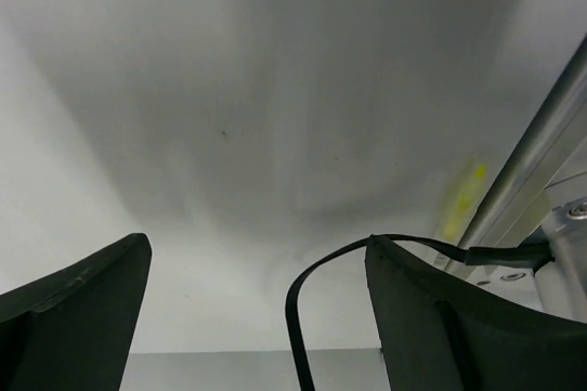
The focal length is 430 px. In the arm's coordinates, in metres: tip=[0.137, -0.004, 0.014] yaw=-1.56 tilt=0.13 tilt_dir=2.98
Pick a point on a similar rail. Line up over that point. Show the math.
Similar rail: at (540, 142)
Going straight down, the gripper lands at: (258, 197)
Error right in the picture: about 0.086 m
Error up in the picture: about 0.036 m
Picture right, in the arm's axes = (cos(yaw), sin(yaw)) = (cos(-1.56), sin(-1.56)) = (0.011, -1.000)
Picture up, in the arm's axes = (-sin(yaw), cos(yaw)) = (1.000, 0.011)
Move = error right * picture right + error up * picture up = 0.086 * (0.011, -1.000) + 0.036 * (1.000, 0.011) = (0.037, -0.086) m
Goal = tip + move = (0.137, -0.004) + (0.037, -0.086) = (0.174, -0.090) m
Length of the move = sqrt(0.037^2 + (-0.086)^2) = 0.094 m
Already lined up (within 0.02 m)? 0.094 >= 0.02, so no
